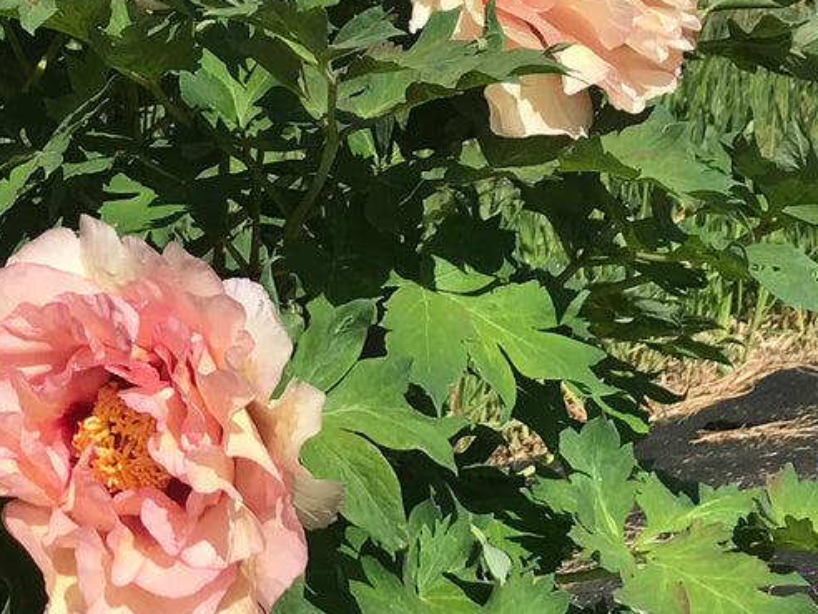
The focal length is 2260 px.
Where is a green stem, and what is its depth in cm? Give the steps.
Position in the image: (323, 162)
Opposite edges: (295, 238), (331, 70)
Size in the image = sqrt((331 - 295)^2 + (238 - 70)^2) = 172 px
True size ≈ 7.7 cm
Distance = focal length * true size / size in the image = 2260 * 7.7 / 172 = 101.2 cm
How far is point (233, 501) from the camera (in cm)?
87.8
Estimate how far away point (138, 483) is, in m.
0.906
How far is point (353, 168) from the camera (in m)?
1.076
